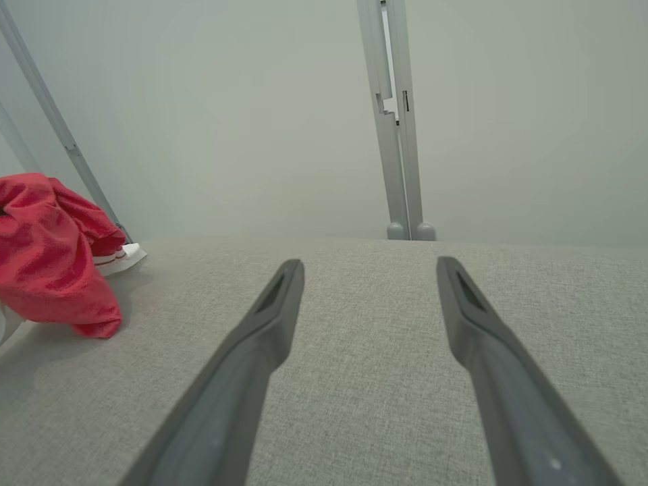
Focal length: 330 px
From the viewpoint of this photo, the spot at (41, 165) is 1.043 meters away.
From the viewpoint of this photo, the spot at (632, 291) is 0.242 meters away.
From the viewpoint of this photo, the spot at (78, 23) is 0.847 meters away.
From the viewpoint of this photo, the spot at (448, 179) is 0.617 meters away.
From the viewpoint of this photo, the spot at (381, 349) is 0.249 meters away.
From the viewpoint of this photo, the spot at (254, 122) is 0.760 meters away.
